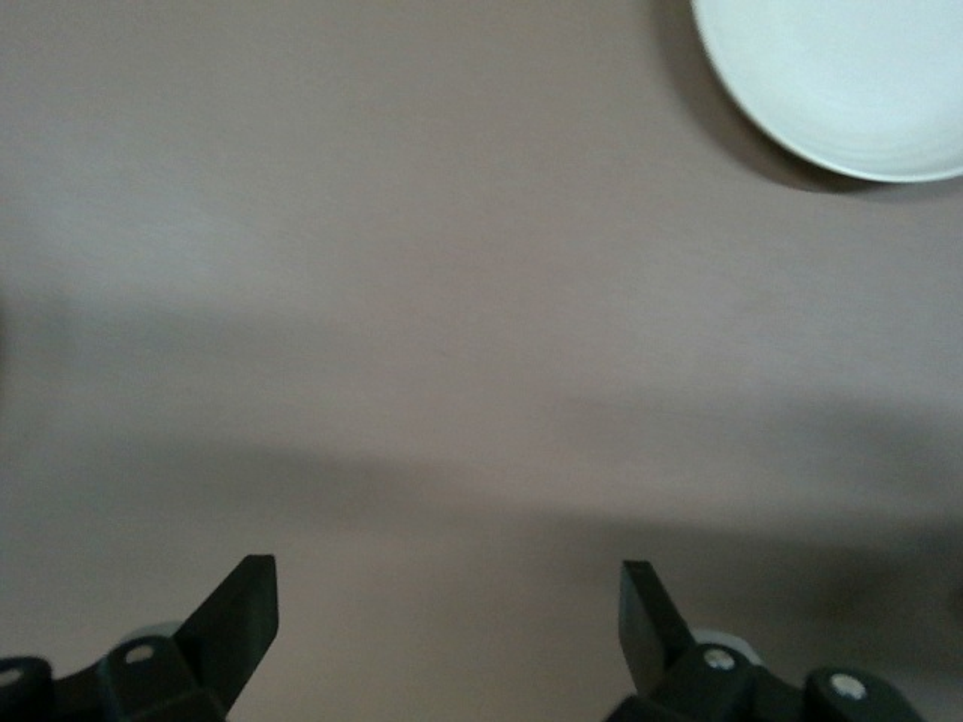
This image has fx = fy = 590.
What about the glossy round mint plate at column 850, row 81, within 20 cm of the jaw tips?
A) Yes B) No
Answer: B
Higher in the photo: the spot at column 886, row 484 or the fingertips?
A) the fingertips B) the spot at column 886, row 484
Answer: B
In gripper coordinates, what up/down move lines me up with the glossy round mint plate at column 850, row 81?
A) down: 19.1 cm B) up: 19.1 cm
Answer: B
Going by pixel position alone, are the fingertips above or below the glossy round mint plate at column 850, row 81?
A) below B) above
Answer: A
